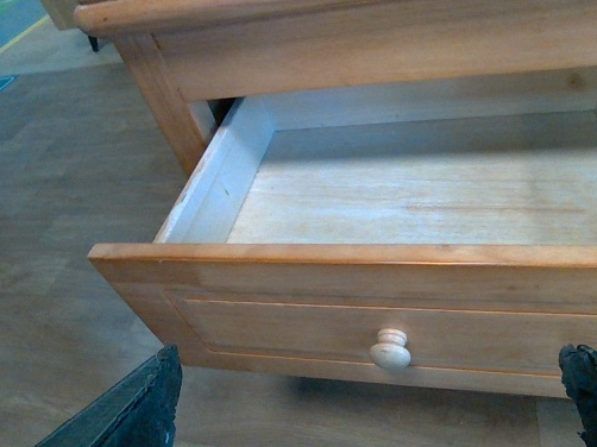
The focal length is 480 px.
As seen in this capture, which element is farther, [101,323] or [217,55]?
[101,323]

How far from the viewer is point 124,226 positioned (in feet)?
3.361

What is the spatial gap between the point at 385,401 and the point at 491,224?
32.3cm

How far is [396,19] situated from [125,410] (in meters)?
0.308

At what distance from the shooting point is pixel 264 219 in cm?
45.0

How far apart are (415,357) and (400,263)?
0.094 meters

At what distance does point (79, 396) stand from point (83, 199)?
538mm

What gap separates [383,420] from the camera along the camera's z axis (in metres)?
0.582

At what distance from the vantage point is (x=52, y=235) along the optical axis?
106.4cm

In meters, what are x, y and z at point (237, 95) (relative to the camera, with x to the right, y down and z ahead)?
(-0.050, -0.105, 0.400)

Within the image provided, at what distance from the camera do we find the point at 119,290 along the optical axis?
0.325 meters

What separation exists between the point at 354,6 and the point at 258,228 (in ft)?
0.678

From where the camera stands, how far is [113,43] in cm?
38.7

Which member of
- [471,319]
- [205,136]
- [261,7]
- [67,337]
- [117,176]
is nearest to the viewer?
[471,319]

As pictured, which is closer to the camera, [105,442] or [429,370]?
[105,442]

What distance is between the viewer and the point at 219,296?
302mm

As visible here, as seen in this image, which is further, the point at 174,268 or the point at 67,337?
the point at 67,337

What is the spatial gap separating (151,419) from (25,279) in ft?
3.410

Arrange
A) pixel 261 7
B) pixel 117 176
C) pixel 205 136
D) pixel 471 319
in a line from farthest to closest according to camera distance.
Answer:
1. pixel 117 176
2. pixel 205 136
3. pixel 261 7
4. pixel 471 319

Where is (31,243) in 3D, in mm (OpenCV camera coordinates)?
(-582, 44, 1065)

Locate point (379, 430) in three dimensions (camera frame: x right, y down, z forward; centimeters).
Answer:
(10.2, 26.0, 57.3)

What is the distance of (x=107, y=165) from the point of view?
122.2cm

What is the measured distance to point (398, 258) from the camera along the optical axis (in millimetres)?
239
